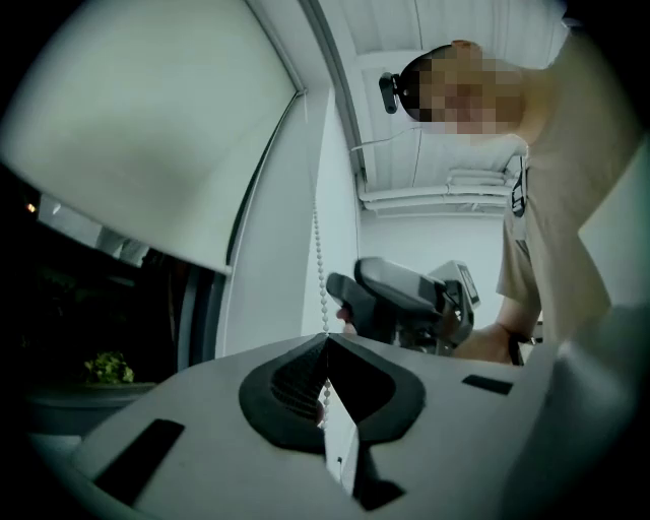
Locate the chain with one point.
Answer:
(320,273)

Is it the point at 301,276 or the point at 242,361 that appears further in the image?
the point at 301,276

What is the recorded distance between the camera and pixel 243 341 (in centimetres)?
28.5

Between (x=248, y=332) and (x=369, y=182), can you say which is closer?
(x=248, y=332)

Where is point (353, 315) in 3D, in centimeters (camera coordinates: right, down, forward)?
(3.1, 6.1, 16.7)

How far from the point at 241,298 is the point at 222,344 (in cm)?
12.7

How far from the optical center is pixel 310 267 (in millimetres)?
298

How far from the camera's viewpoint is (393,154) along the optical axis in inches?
54.64

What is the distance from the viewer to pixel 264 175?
0.443 meters

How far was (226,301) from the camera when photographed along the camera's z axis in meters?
0.331

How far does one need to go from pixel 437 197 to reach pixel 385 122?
959 mm

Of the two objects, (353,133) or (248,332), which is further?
(353,133)

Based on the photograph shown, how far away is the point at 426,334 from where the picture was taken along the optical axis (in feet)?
0.492

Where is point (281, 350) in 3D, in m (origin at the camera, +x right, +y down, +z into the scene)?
(-0.026, 0.051, 0.079)

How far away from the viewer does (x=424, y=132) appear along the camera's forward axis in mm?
1077

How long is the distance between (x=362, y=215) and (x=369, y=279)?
204.5 cm

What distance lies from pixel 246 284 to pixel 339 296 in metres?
0.258

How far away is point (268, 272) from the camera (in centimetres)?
31.5
